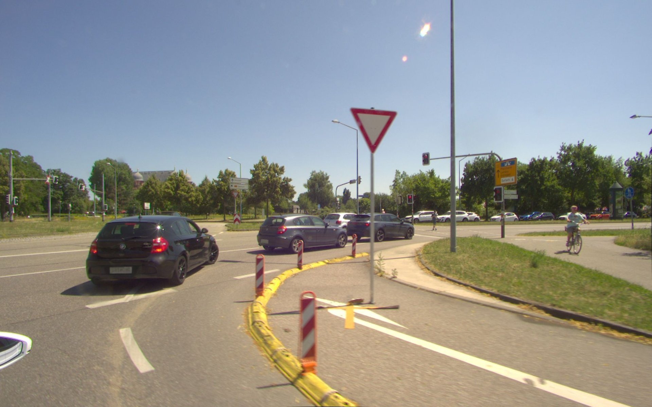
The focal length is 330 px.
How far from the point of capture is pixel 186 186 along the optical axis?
63878 millimetres

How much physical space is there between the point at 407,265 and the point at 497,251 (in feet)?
17.9

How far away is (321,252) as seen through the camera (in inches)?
504

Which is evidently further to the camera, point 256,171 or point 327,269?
point 256,171

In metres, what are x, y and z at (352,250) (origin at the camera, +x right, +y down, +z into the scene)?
(1.04, 1.57, 13.34)

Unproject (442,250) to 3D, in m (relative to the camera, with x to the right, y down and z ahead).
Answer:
(4.33, 1.47, 12.41)

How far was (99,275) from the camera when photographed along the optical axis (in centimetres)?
632

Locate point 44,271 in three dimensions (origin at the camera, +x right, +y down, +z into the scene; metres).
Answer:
(-6.81, 1.44, 8.07)

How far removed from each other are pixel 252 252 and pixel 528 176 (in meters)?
58.5

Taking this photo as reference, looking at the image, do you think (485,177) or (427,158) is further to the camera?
(485,177)

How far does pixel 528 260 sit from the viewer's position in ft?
34.6

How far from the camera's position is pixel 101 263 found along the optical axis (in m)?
6.16

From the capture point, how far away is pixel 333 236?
13.8 metres

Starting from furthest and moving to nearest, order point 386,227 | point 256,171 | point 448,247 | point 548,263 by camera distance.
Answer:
point 256,171 → point 386,227 → point 448,247 → point 548,263

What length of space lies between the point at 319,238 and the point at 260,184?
41.3 meters

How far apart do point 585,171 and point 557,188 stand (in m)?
6.65

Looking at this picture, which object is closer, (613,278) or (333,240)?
(613,278)

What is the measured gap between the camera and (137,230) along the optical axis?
269 inches

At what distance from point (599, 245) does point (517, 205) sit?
54.7 m

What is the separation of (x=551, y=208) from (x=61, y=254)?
78.4 metres

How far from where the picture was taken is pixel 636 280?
786 cm

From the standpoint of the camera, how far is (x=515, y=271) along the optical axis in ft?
27.9

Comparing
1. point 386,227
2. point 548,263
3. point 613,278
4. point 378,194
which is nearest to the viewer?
point 613,278
